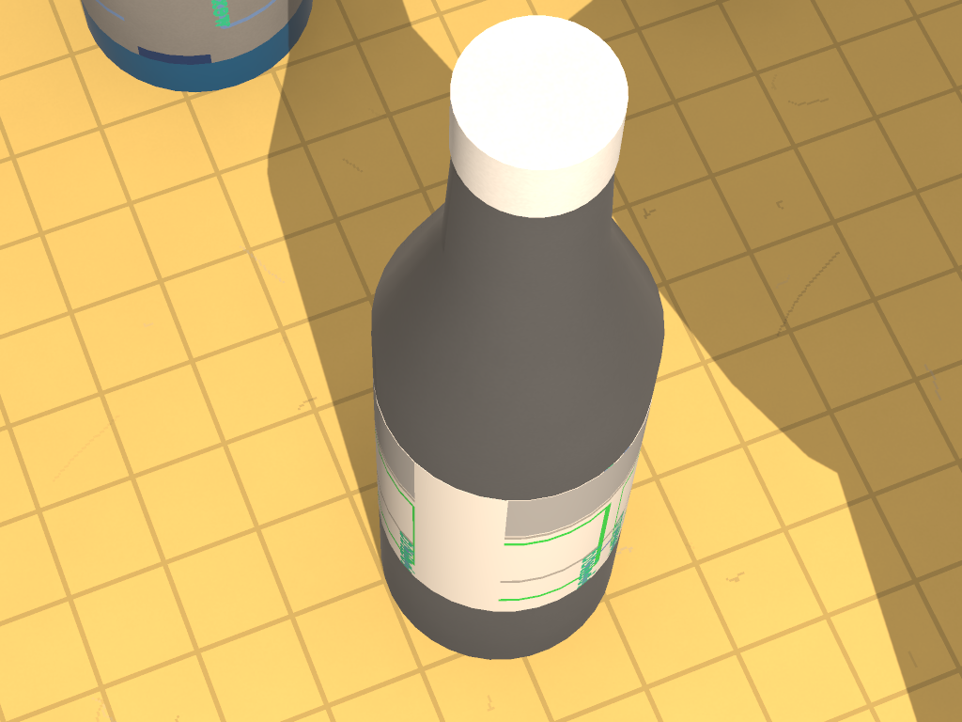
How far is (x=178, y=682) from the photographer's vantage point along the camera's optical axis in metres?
0.592

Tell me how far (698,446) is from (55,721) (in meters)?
0.179

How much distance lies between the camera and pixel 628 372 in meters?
0.467

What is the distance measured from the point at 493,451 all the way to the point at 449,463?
0.016m

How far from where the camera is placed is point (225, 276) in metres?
0.638

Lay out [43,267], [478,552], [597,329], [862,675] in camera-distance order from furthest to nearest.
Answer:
[43,267] > [862,675] > [478,552] > [597,329]

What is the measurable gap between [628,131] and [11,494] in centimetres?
19.6

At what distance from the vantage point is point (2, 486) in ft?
2.008

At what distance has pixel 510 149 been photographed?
0.393 metres

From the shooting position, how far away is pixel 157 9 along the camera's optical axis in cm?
62.2

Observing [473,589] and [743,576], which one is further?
[743,576]

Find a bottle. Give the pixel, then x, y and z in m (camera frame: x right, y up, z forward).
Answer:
[515,353], at (0.006, 0.001, 0.448)

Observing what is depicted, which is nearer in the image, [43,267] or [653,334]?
[653,334]

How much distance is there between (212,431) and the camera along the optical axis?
2.033ft

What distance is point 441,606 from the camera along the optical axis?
56.9cm

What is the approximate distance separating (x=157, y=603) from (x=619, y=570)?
0.118 metres

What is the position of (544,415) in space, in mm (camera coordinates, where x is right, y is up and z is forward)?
(12, -11, 461)

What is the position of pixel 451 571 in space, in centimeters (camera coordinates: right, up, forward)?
(-0.7, -4.8, 54.1)
